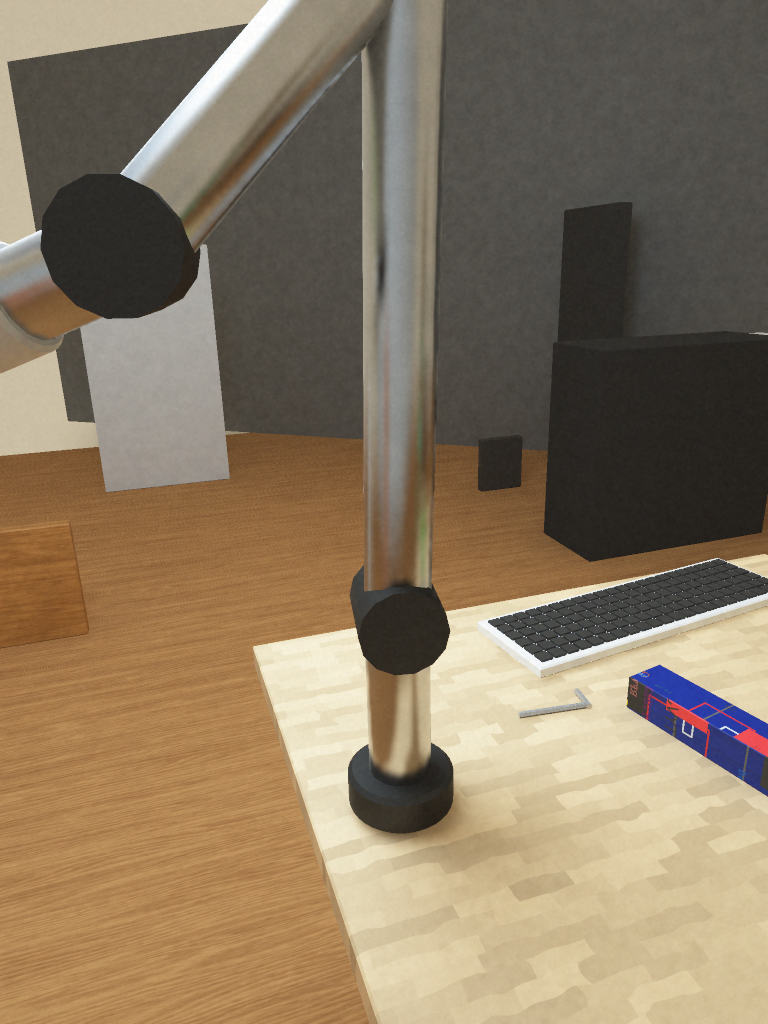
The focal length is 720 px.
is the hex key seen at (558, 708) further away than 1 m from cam no
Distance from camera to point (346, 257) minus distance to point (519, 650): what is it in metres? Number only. 3.675
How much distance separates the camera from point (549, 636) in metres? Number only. 0.872
